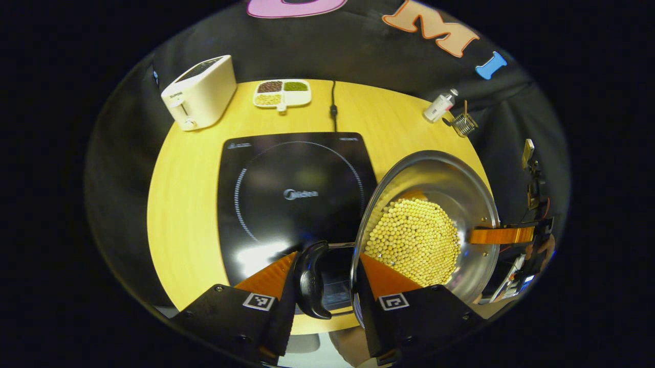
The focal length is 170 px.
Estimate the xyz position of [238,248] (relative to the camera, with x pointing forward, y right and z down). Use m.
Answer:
(0.195, -0.130, 0.101)

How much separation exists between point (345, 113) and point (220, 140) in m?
0.320

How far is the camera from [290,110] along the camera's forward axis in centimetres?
35.9

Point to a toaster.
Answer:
[199,92]

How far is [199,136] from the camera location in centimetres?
28.2

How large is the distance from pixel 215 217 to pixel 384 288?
0.910 ft

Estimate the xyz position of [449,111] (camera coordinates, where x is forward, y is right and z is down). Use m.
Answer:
(0.550, 0.594, -0.421)

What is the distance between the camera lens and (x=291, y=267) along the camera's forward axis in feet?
0.360

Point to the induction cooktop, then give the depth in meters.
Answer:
[291, 194], 0.240 meters

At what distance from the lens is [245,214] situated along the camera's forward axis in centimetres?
21.6

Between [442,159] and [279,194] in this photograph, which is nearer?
[442,159]

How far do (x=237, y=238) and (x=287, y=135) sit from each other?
0.214 metres

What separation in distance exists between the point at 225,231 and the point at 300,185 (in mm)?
142

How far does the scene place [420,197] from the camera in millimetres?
207

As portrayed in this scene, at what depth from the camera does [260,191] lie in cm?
23.2

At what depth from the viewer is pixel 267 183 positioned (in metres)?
0.239

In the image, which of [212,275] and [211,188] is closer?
[212,275]

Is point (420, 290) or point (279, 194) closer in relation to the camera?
point (420, 290)

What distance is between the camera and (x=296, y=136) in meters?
0.279
